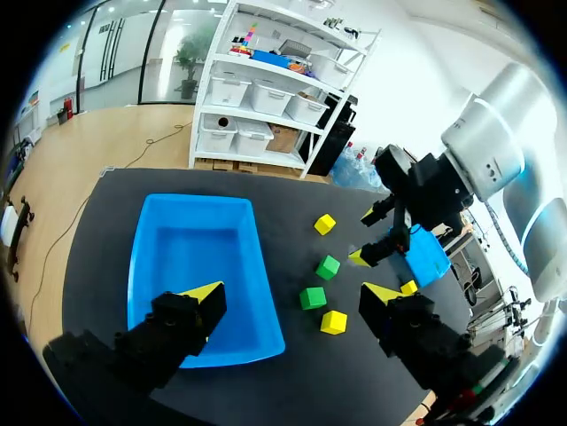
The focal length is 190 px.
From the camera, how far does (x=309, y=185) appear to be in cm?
52.2

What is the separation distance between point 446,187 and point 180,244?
37.3cm

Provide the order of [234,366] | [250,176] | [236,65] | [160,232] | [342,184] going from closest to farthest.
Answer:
1. [234,366]
2. [160,232]
3. [250,176]
4. [236,65]
5. [342,184]

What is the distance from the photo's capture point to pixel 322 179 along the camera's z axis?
2070mm

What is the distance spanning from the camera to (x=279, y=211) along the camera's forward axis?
1.334 feet

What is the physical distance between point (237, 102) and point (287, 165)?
77.4 centimetres

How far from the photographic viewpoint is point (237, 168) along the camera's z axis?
5.341 ft

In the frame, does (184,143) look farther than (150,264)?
Yes

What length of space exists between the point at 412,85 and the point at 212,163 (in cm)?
265.1

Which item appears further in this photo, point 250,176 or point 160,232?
point 250,176

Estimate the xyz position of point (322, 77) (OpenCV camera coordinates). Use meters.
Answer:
(0.242, -1.101, 1.163)

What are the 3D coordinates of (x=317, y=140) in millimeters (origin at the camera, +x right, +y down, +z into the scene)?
(265, -798, 1832)

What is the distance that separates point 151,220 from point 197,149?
1.386 meters

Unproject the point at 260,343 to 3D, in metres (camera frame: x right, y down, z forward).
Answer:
(-0.042, 0.169, 0.207)

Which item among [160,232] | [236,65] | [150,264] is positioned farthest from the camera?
[236,65]

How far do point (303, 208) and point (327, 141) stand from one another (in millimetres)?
1547

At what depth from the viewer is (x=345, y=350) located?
0.249 m

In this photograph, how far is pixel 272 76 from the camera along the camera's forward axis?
4.661 ft

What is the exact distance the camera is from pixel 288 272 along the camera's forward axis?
316 mm

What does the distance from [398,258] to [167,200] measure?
1.859 feet

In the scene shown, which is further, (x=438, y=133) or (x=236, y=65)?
(x=438, y=133)

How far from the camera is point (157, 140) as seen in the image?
56.40 inches

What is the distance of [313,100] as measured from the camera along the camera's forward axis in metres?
1.334
